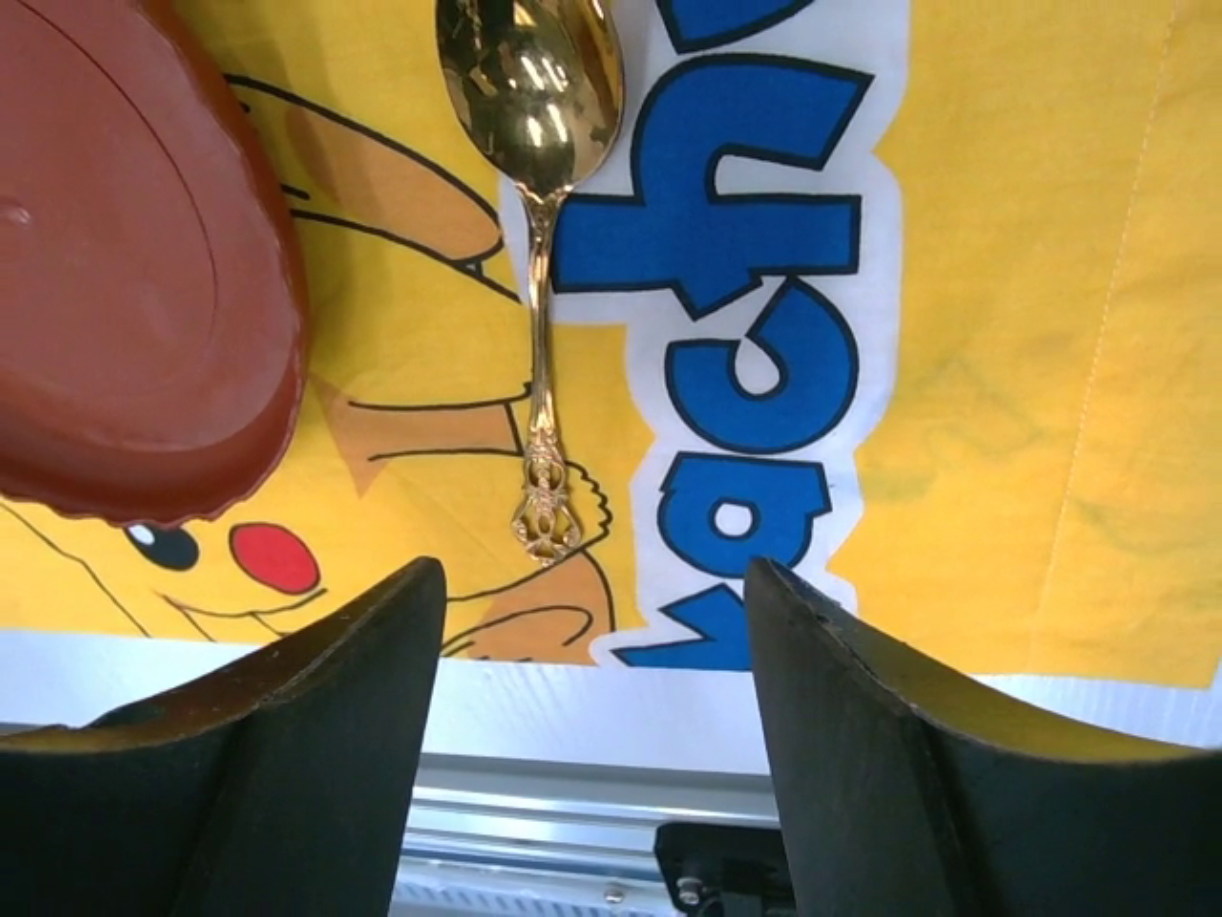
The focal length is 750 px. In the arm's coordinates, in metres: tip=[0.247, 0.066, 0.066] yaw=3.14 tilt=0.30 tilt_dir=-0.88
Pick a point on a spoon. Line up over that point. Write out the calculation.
Spoon: at (531, 67)
Spot straight below the gripper: (635, 424)
Offset right in the picture: about -0.017 m
Offset up in the picture: about 0.084 m
Picture right, in the arm's axes = (cos(yaw), sin(yaw)) = (cos(3.14), sin(3.14)) = (-1.000, 0.002)
Picture up, in the arm's axes = (-sin(yaw), cos(yaw)) = (-0.002, -1.000)
Move = offset right * picture right + offset up * picture up = -0.017 * (-1.000, 0.002) + 0.084 * (-0.002, -1.000) = (0.017, -0.084) m
New position = tip + move = (0.247, 0.066) + (0.017, -0.084) = (0.264, -0.018) m
Distance to move = sqrt(0.017^2 + (-0.084)^2) = 0.086 m
Already lined up (within 0.02 m)? 0.086 >= 0.02, so no
